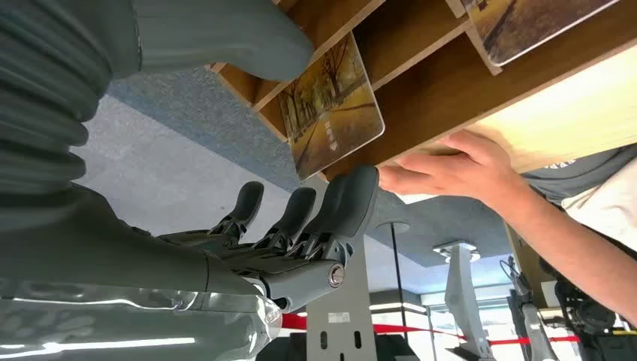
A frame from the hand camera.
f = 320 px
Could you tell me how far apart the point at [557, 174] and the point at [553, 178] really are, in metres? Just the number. 0.012
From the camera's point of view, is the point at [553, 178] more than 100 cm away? nope
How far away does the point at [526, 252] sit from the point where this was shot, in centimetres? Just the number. 136.1
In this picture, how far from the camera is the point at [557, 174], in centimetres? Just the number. 64.1
